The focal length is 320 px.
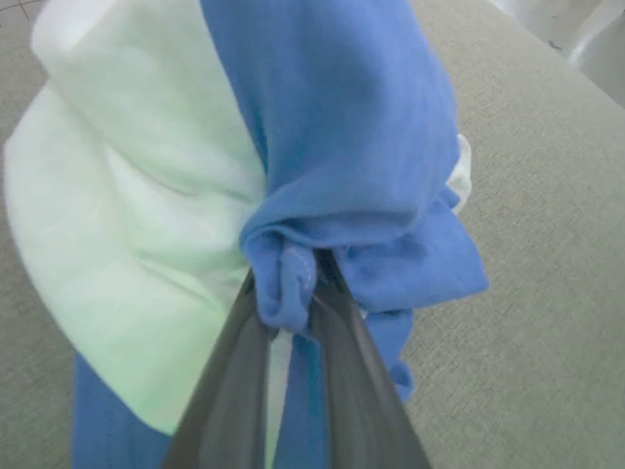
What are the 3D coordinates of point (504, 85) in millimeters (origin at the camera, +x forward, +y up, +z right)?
(299, 138, 177)

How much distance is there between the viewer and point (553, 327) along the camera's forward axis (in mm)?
189

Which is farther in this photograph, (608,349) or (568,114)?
(568,114)

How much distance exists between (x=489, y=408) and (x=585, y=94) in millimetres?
357

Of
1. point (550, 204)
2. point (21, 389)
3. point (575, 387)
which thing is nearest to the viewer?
point (21, 389)

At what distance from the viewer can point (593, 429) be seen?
0.567ft

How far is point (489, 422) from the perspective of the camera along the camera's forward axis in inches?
6.08

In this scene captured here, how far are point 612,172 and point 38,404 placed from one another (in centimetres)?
41.2

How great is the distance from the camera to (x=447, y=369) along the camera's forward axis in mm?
158

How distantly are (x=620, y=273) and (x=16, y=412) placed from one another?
34.0 centimetres

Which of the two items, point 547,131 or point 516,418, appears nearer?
point 516,418

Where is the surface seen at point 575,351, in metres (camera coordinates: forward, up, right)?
(0.188, -0.066, 0.148)

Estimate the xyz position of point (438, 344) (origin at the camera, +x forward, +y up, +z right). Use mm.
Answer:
(161, -54, 61)

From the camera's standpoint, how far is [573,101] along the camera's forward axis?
324 mm

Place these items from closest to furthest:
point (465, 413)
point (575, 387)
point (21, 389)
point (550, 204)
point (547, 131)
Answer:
point (21, 389)
point (465, 413)
point (575, 387)
point (550, 204)
point (547, 131)

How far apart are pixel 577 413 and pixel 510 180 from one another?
144 millimetres

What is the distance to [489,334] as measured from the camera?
0.568 ft

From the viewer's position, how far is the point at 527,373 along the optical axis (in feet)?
0.564

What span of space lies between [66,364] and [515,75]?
41.0 centimetres

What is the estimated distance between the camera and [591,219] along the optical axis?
0.242 metres

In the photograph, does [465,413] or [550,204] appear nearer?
[465,413]

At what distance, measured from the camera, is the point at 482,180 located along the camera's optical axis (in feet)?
0.722

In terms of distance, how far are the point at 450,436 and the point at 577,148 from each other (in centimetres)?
27.0
